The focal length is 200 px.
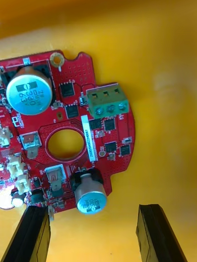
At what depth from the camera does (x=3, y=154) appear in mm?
98

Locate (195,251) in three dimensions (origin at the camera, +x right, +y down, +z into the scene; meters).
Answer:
(0.082, 0.102, 0.174)

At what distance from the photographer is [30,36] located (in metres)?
0.08

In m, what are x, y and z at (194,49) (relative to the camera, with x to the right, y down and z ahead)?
(0.044, -0.038, 0.090)

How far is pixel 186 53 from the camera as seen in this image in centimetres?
9.0

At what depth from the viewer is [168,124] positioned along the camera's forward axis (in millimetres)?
109

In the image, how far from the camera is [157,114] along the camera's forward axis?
0.347 feet

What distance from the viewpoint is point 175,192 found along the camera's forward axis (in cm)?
13.7

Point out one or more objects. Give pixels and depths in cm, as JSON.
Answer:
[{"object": "board", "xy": [61, 118], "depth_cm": 9.6}]

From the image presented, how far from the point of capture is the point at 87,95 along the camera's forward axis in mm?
93

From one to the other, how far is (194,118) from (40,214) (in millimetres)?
92

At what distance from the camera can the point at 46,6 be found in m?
0.08

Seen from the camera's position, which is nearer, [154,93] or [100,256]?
[154,93]

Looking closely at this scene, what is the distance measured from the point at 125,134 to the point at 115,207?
6.1cm

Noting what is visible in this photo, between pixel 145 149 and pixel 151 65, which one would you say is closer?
pixel 151 65

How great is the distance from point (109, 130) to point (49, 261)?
0.439 feet

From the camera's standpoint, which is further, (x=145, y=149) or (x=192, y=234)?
(x=192, y=234)

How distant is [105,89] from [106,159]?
0.136 feet
